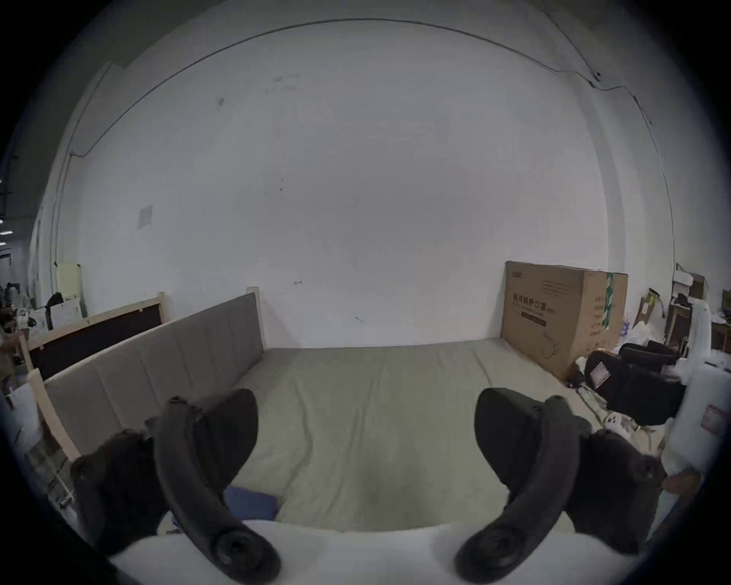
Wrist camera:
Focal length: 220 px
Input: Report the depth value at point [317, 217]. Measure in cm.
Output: 111.3 centimetres
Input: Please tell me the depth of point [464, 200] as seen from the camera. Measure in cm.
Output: 108.6 centimetres
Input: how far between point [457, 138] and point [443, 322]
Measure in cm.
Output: 112.1 centimetres
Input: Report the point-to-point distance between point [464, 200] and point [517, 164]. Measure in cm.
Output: 52.1 centimetres
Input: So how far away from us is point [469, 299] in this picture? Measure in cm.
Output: 119.7 centimetres
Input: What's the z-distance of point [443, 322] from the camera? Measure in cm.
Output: 121.8 centimetres
